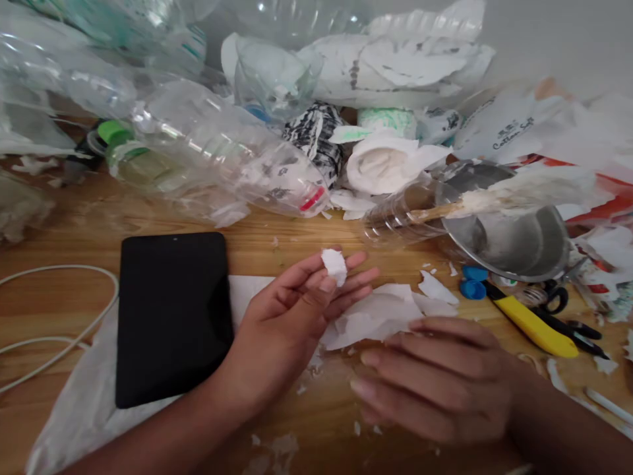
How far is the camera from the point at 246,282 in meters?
0.202

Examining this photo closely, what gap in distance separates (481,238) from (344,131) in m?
0.273

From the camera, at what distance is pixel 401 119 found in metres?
0.202

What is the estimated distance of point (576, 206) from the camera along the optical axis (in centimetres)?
28.1

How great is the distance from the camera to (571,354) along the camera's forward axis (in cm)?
23.9

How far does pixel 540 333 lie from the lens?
9.44 inches

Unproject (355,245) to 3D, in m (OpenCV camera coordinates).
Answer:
(0.047, 0.013, 0.243)

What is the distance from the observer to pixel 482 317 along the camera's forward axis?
245mm

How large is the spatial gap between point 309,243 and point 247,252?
6.5cm

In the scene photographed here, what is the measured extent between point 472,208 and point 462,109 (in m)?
0.291

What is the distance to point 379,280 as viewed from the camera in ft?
0.770

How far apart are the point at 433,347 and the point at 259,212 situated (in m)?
0.210

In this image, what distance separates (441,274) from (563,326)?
194 mm

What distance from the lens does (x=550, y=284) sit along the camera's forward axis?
27.6 centimetres

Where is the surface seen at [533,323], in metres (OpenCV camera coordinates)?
(0.268, 0.140, 0.242)

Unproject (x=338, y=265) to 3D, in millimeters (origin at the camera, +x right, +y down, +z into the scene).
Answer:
(19, 33, 180)

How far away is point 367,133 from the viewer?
19.8 centimetres
